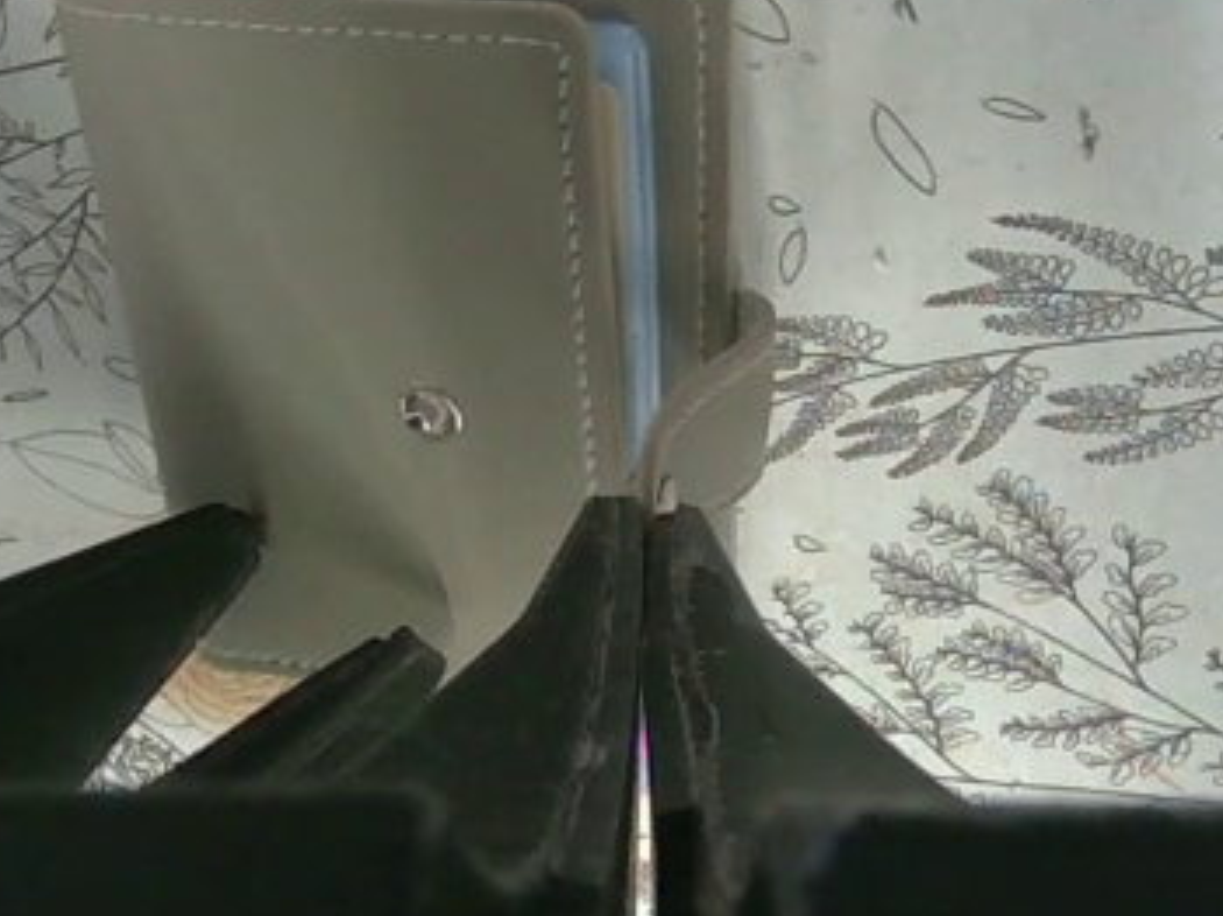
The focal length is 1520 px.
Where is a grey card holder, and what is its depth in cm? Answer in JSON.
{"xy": [351, 110], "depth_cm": 16.9}
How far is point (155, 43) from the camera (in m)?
0.173
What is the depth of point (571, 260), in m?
0.170
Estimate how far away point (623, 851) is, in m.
0.074
